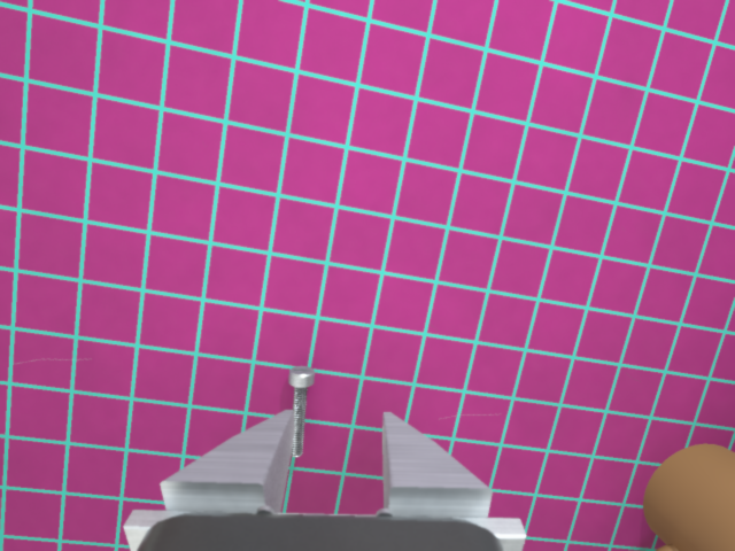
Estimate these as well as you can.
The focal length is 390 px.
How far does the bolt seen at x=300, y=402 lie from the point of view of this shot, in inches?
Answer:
9.2 inches
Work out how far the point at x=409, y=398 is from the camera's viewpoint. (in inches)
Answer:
9.9 inches
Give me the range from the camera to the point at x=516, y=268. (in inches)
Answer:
9.6 inches
